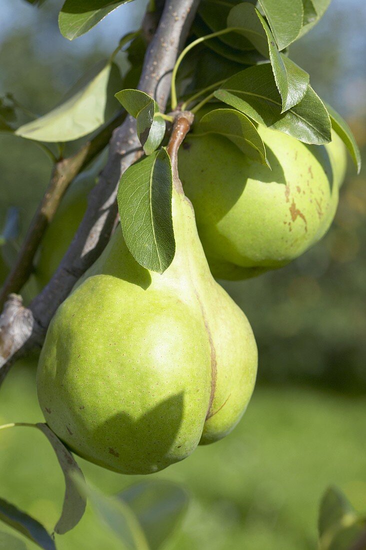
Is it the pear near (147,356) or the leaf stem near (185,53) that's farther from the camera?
Comparing how far the pear near (147,356) and the leaf stem near (185,53) are from the camera, the farther is the leaf stem.

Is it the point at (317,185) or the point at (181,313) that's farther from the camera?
Comparing how far the point at (317,185) and the point at (181,313) are from the camera, the farther is the point at (317,185).

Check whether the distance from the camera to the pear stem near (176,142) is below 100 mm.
no

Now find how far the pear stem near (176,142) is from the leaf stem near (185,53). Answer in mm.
The pear stem near (176,142) lies at a distance from the leaf stem near (185,53) of about 67 mm.

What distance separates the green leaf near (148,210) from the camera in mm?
The distance between the lens and the green leaf near (148,210) is 315 mm.

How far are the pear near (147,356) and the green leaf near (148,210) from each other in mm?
The pear near (147,356) and the green leaf near (148,210) are 54 mm apart.

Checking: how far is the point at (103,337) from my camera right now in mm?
Judging by eye, the point at (103,337) is 306 mm from the camera.

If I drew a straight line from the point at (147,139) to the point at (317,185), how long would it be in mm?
The real-world distance between the point at (147,139) and the point at (317,185) is approximately 94 mm.

